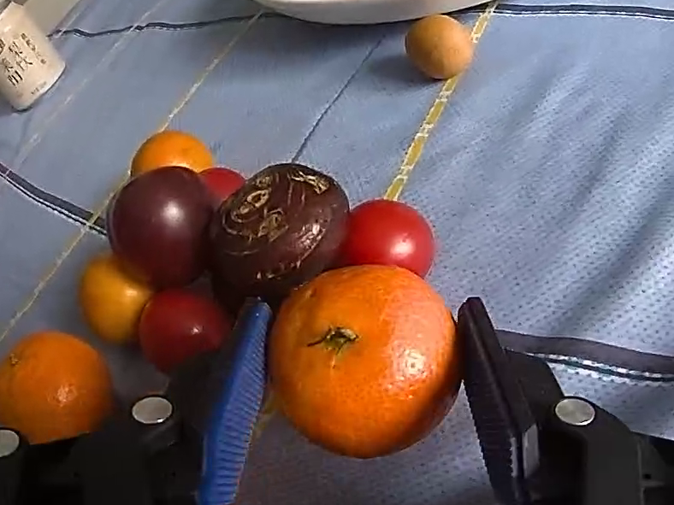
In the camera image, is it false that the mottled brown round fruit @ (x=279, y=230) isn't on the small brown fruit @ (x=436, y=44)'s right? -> no
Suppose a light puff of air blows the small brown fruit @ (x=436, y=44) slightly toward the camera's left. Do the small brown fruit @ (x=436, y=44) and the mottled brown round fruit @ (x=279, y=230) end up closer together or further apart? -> closer together
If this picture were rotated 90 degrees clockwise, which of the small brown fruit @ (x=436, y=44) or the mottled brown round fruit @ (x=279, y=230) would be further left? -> the mottled brown round fruit
